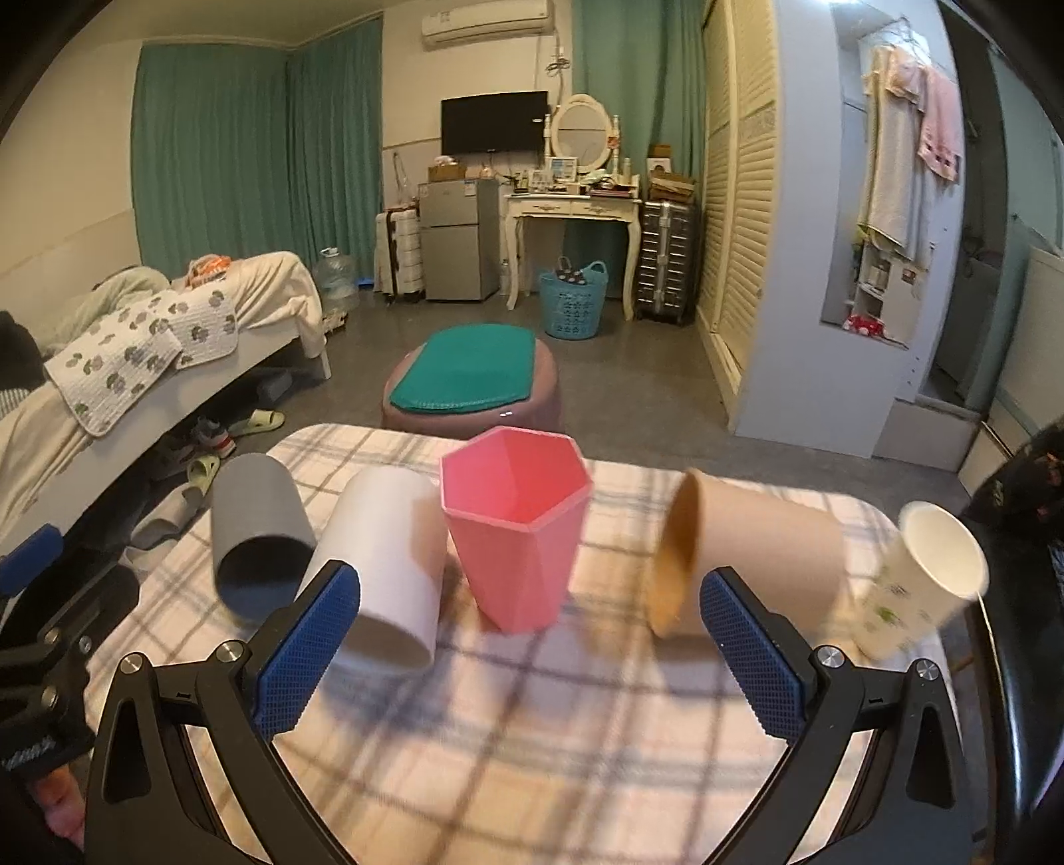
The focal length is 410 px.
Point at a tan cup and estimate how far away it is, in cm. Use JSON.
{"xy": [745, 553], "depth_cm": 15.6}
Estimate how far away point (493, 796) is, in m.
0.132
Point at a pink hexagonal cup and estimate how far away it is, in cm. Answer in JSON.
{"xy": [517, 531], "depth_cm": 14.8}
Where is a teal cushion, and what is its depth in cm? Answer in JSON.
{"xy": [471, 378], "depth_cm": 55.7}
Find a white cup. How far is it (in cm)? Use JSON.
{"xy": [393, 565], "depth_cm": 17.0}
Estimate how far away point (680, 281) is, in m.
2.045
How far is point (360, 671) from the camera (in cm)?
18.1
